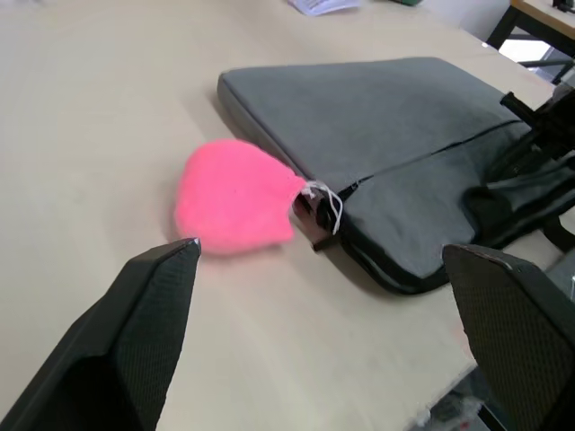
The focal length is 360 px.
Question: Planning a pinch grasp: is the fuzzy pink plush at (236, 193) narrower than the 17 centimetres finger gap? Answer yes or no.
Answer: yes

